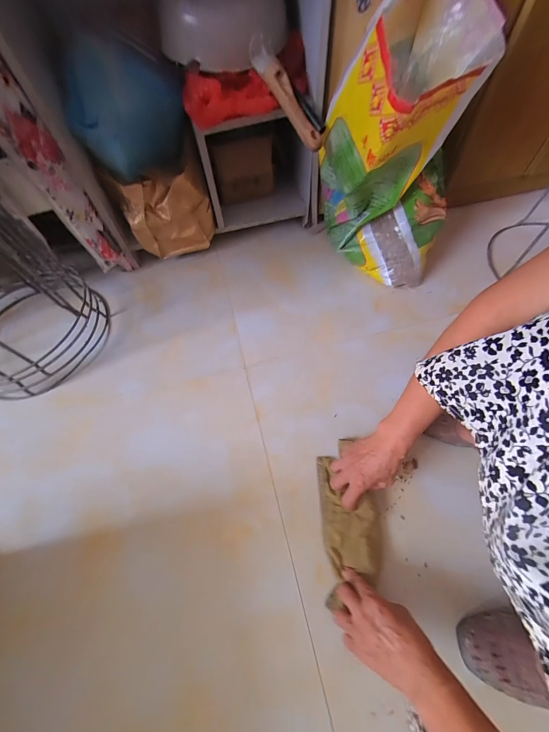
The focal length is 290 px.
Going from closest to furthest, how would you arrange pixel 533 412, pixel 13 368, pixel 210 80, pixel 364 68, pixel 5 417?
1. pixel 533 412
2. pixel 364 68
3. pixel 210 80
4. pixel 5 417
5. pixel 13 368

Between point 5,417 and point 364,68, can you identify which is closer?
point 364,68

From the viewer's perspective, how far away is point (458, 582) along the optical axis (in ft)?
1.42

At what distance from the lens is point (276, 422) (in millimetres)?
582

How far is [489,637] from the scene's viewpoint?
1.256 feet

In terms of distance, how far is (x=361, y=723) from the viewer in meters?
0.38

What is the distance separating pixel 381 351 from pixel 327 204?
1.336 ft

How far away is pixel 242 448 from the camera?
22.22 inches

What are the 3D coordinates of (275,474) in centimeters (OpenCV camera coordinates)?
(0.1, 20.5, 54.1)

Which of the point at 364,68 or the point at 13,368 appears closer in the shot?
the point at 364,68

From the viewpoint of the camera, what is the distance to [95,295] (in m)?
0.75

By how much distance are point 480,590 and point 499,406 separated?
36.4cm

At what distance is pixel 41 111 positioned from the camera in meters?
0.52

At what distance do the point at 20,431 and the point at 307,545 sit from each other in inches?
24.78

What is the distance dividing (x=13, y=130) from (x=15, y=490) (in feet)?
2.15

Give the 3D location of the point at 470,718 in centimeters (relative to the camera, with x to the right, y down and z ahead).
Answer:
(17.9, 32.2, 26.1)

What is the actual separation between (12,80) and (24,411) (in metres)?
0.60

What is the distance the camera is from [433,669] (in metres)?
0.30

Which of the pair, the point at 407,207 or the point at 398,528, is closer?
the point at 398,528

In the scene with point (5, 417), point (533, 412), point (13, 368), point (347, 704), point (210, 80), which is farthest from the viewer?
point (13, 368)

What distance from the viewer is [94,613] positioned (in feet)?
1.53

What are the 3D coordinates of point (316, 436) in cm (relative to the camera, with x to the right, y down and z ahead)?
(8.4, 14.0, 56.6)

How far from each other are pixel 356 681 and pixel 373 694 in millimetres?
24
